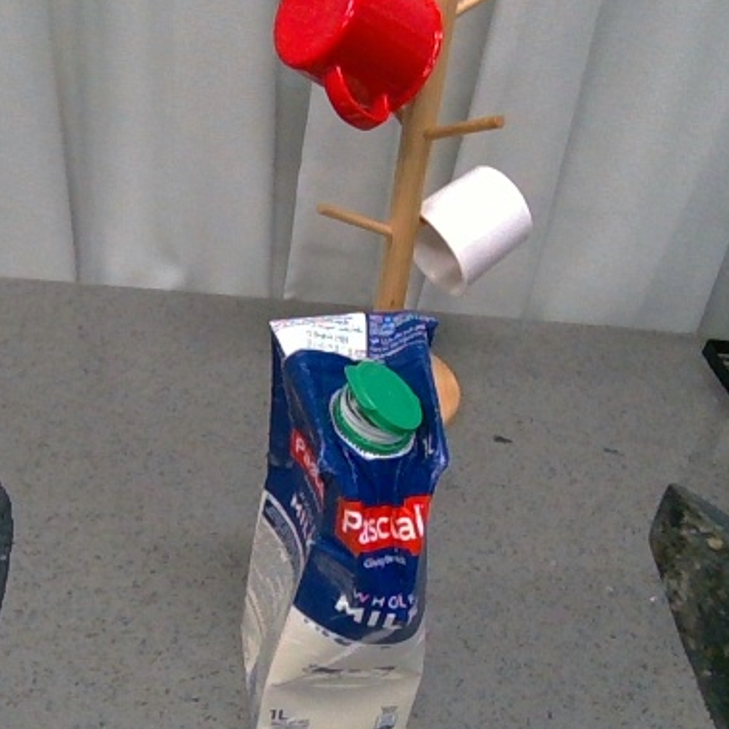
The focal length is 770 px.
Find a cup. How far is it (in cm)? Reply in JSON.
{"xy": [476, 220], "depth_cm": 51.8}
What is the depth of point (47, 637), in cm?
40.7
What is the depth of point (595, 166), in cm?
64.5
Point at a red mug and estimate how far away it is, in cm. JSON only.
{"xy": [364, 33], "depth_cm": 40.4}
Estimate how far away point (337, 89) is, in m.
0.42
